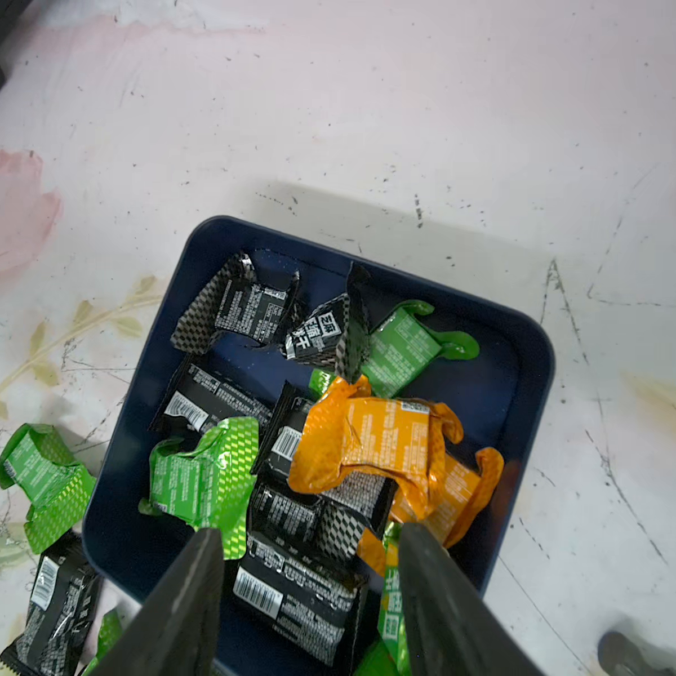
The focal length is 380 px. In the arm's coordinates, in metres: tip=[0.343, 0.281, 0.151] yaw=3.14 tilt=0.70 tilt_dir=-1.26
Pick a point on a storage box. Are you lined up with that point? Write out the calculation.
Storage box: pixel (496, 380)
Going straight down, the gripper lands at: (358, 480)
Gap right in the image: about 0.073 m
Gap up in the image: about 0.048 m
Image right, in the arm's axes = (cos(yaw), sin(yaw)) = (cos(3.14), sin(3.14)) = (-1.000, 0.002)
Image up, in the arm's axes = (-sin(yaw), cos(yaw)) = (-0.002, -1.000)
Move = gap right * image right + gap up * image up = 0.073 * (-1.000, 0.002) + 0.048 * (-0.002, -1.000) = (-0.073, -0.048) m
New position = tip + move = (0.343, 0.281) + (-0.073, -0.048) = (0.270, 0.233) m
Distance to move = sqrt((-0.073)^2 + (-0.048)^2) = 0.087 m
Lined up (within 0.02 m)? 0.087 >= 0.02, so no
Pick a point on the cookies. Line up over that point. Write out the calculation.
Cookies: pixel (379, 444)
Going straight down, the gripper lands at: (358, 480)
Gap right in the image: about 0.012 m
Gap up in the image: about 0.018 m
Image right, in the arm's axes = (cos(yaw), sin(yaw)) = (cos(3.14), sin(3.14)) = (-1.000, 0.002)
Image up, in the arm's axes = (-sin(yaw), cos(yaw)) = (-0.002, -1.000)
Move = gap right * image right + gap up * image up = 0.012 * (-1.000, 0.002) + 0.018 * (-0.002, -1.000) = (-0.012, -0.018) m
New position = tip + move = (0.343, 0.281) + (-0.012, -0.018) = (0.331, 0.263) m
Distance to move = sqrt((-0.012)^2 + (-0.018)^2) = 0.022 m
Lined up to begin with (within 0.02 m)? 0.022 >= 0.02, so no
